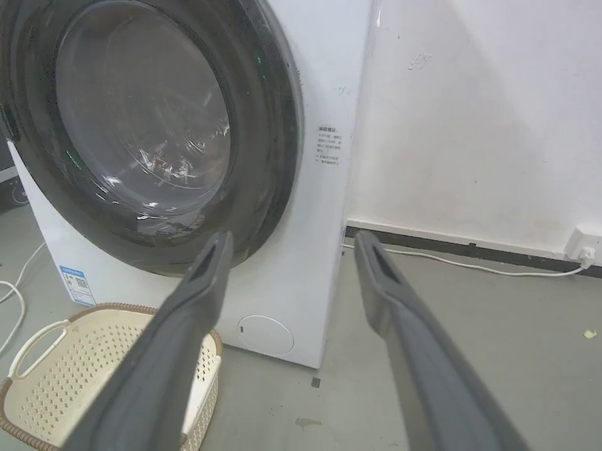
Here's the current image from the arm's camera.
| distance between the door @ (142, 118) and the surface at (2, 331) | 634 mm |
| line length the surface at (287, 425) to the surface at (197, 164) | 482 mm |
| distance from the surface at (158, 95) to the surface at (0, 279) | 813 mm |
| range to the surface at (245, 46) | 306 mm |
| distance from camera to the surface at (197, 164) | 480 mm |
